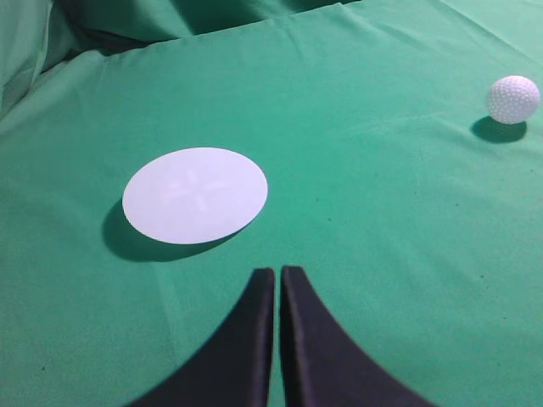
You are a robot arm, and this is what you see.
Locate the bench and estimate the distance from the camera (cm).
I can't find the bench in this picture.
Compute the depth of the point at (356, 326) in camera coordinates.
20.8 centimetres
